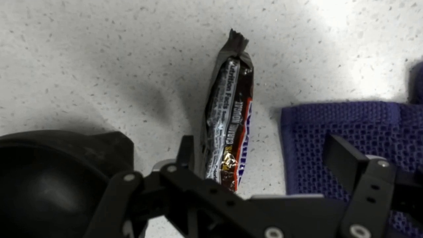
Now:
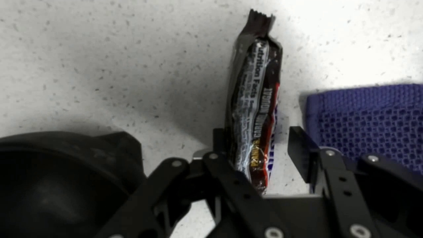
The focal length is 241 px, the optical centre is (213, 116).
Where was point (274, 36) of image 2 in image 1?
[251, 53]
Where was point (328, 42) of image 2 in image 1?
[301, 60]
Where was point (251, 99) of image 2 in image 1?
[224, 110]
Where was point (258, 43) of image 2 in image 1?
[231, 61]
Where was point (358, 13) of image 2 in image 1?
[328, 34]
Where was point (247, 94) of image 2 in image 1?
[220, 105]
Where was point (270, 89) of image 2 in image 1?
[241, 102]
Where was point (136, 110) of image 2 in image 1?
[127, 114]
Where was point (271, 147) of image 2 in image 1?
[243, 154]
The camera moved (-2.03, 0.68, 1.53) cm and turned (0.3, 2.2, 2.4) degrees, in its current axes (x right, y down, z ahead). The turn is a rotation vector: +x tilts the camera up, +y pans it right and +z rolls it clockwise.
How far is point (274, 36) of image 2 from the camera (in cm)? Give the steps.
Same point in image 1: (251, 53)
Lens distortion: small
With the camera's turn undone = (251, 53) rotated by (-0.3, -2.2, -2.4) degrees = (239, 53)
Shift in x = 239 - 274 = -35 px
Pixels from centre = 239 - 213 = 26 px
Depth = (focal length * move right - pixels from centre * move ahead) / shift = (241 * (-2.03) - 26 * 1.53) / (-35) = (-489.23 - 39.78) / (-35) = -529.01 / (-35) = 15.1 cm
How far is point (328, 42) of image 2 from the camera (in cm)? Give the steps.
Same point in image 1: (301, 60)
Lens distortion: small
With the camera's turn undone = (301, 60) rotated by (-0.3, -2.2, -2.4) degrees = (288, 59)
Shift in x = 288 - 328 = -40 px
Pixels from centre = 288 - 213 = 75 px
Depth = (focal length * move right - pixels from centre * move ahead) / shift = (241 * (-2.03) - 75 * 1.53) / (-40) = (-489.23 - 114.75) / (-40) = -603.98 / (-40) = 15.1 cm
